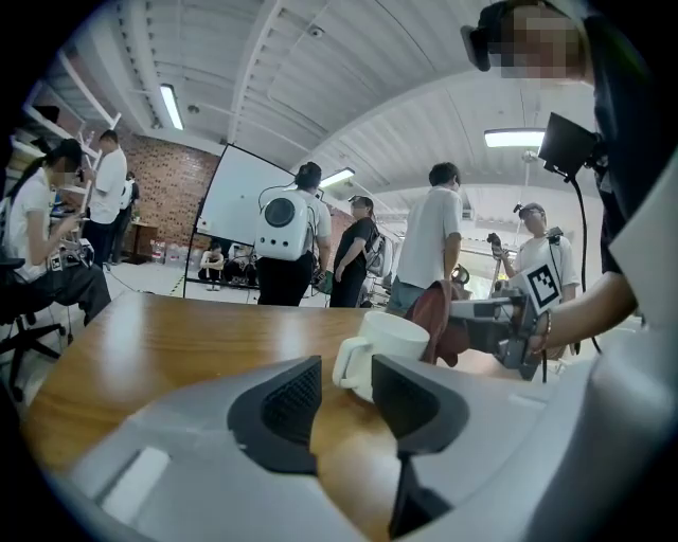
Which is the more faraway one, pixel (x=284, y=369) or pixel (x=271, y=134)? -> Pixel (x=271, y=134).
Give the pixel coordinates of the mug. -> (x=389, y=342)
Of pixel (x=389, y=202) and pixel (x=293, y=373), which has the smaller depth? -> Pixel (x=293, y=373).
